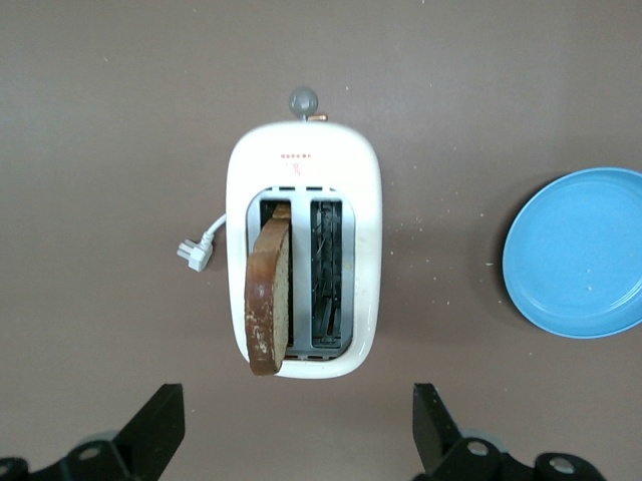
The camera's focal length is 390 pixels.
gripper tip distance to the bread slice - 11.2 centimeters
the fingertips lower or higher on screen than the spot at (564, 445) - higher
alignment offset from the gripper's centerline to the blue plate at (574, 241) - 30.2 centimeters right, 4.1 centimeters up
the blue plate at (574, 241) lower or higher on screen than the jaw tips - higher
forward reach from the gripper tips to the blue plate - 29.2 centimeters
